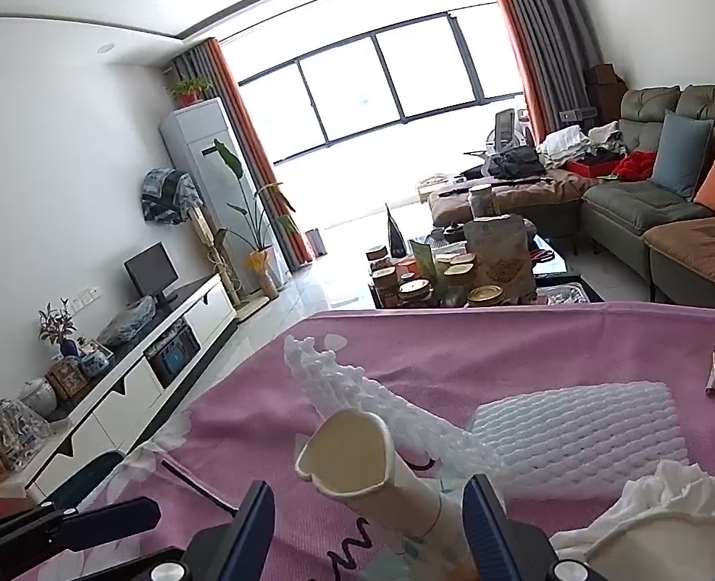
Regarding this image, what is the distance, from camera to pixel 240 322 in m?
3.096

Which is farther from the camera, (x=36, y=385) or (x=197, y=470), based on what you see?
(x=36, y=385)

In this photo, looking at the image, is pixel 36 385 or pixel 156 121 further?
pixel 156 121

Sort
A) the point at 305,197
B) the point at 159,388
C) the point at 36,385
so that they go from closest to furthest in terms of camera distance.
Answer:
1. the point at 36,385
2. the point at 159,388
3. the point at 305,197

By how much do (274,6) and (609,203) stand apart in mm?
3077

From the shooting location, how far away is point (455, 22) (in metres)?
4.243

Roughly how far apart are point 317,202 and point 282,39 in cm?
191.3

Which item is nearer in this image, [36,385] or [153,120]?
[36,385]

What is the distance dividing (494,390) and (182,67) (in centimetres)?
413.1

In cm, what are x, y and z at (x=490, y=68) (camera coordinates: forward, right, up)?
(437.5, 142.3, 254.1)

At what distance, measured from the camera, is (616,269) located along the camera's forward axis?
1.980 meters

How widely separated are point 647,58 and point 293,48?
3.468m

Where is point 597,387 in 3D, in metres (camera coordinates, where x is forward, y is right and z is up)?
(0.216, 0.133, -0.049)

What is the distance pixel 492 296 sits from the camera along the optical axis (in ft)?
3.084

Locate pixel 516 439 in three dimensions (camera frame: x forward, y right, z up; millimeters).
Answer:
(203, 80, -72)

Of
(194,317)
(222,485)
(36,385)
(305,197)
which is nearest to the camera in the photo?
(222,485)

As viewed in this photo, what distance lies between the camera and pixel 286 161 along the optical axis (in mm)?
4998

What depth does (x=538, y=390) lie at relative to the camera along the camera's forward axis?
10.37 inches

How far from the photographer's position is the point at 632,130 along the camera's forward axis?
2.235m

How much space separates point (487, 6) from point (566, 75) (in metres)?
1.770

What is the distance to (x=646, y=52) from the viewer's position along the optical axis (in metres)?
2.188

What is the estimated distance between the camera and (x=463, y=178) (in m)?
3.277

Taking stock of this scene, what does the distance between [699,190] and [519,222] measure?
46.61 inches
